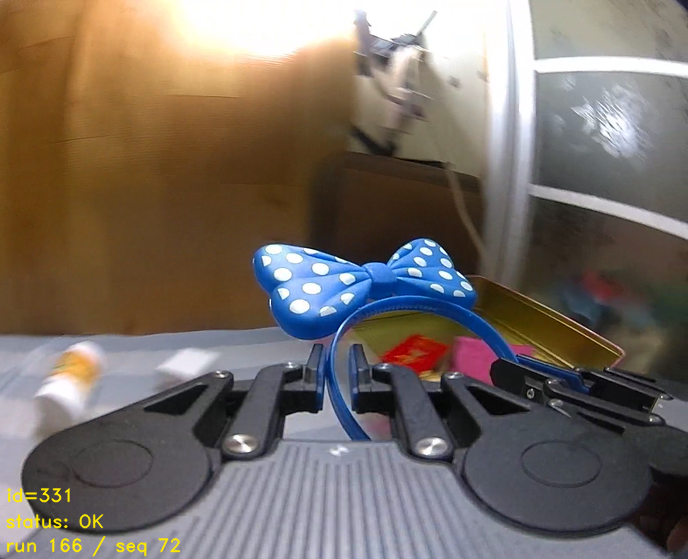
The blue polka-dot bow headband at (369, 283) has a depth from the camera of 18.2 cm.
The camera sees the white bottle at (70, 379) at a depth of 20.8 cm.
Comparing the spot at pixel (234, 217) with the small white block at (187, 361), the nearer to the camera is the small white block at (187, 361).
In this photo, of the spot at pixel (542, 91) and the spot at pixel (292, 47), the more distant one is the spot at pixel (542, 91).
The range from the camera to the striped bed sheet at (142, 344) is 37.6 cm.
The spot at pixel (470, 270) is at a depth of 63.1 cm.
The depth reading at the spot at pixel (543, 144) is 50.4 cm.
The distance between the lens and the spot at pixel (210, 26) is 30.6 cm.
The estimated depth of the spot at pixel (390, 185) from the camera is 48.5 cm.
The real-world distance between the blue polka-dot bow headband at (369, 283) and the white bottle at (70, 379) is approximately 28.1 cm.
